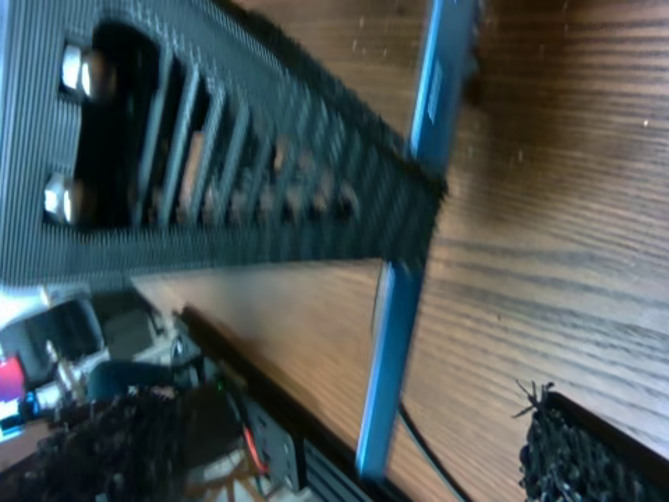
[request] Straight-line distance, the spot at pixel (612, 144) to the spot at pixel (342, 60) in cm?
[reply] 13.4cm
[request] Straight-line distance, the spot at pixel (271, 244) to the spot at pixel (186, 315) in cm?
[reply] 47.0cm
[request] Straight-line distance, the spot at pixel (484, 420) to the spot at pixel (473, 287) in cm?
[reply] 7.2cm
[request] Estimate how far from the lens the spot at pixel (484, 420) is. Answer in cm.
[reply] The camera is 22.3cm from the spot at pixel (484, 420).
[request] Depth estimate for the spot at pixel (186, 239), please. Answer in cm.
[reply] About 8.0cm.
[request] Camera distance of the spot at pixel (186, 315) in cm?
[reply] Depth: 52.0cm.
[request] From where the camera stands, is the spot at pixel (473, 287) or the spot at pixel (612, 144) closer?
[reply] That's the spot at pixel (612, 144).
